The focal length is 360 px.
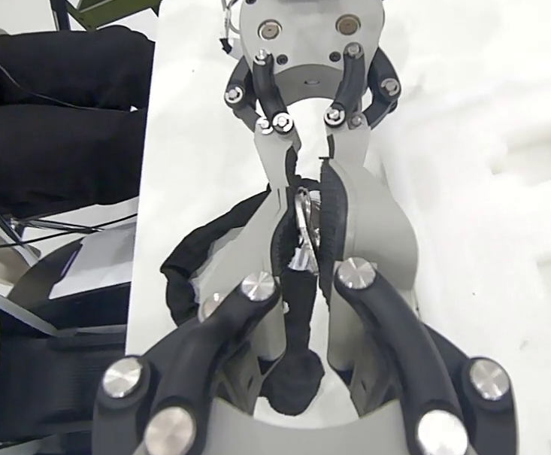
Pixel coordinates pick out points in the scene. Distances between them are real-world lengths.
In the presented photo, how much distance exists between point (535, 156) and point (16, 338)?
2.669 ft

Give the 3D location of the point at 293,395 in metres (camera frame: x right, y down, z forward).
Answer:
(0.012, 0.121, 0.268)

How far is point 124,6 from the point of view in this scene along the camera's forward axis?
85.7cm

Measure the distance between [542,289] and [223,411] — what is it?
216 mm

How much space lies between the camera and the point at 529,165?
0.760ft

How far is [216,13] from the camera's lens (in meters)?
0.47

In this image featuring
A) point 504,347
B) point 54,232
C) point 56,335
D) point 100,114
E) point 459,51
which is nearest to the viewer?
point 504,347

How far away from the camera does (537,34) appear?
26.5 centimetres

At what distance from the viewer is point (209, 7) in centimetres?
48.6

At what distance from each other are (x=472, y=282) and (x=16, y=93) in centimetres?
82.8

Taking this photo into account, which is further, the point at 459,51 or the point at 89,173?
the point at 89,173

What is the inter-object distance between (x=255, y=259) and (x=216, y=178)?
292 millimetres

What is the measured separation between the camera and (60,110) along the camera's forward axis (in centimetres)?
62.7

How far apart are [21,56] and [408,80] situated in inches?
28.89

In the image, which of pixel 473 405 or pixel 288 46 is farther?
pixel 288 46

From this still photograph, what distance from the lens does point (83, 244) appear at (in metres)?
0.76

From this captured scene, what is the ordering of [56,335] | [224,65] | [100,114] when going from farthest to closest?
[56,335] > [100,114] > [224,65]

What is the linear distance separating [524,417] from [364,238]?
179 millimetres

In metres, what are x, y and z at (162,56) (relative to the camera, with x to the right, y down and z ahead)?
(-0.160, -0.237, 0.492)

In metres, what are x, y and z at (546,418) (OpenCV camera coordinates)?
(0.148, 0.107, 0.183)

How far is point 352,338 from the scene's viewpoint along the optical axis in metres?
0.09

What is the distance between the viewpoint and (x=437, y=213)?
237 mm

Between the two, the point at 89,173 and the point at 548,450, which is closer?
the point at 548,450
